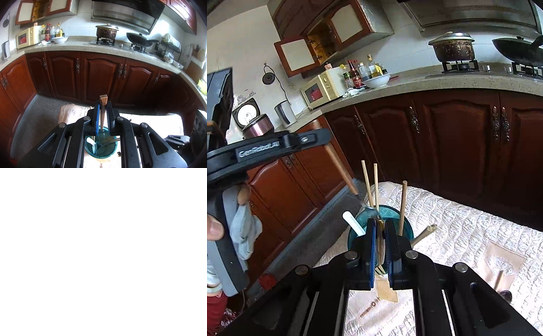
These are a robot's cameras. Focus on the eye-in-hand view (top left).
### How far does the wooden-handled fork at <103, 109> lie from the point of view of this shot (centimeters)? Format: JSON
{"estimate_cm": 12.2}

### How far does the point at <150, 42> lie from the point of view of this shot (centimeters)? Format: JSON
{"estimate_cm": 64.6}

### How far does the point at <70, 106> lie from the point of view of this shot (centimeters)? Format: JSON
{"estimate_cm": 40.6}

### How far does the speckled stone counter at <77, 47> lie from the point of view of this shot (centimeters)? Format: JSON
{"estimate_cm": 58.5}

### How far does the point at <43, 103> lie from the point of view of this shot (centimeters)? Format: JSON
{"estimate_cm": 96.1}

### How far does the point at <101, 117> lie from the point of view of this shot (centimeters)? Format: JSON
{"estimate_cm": 13.2}

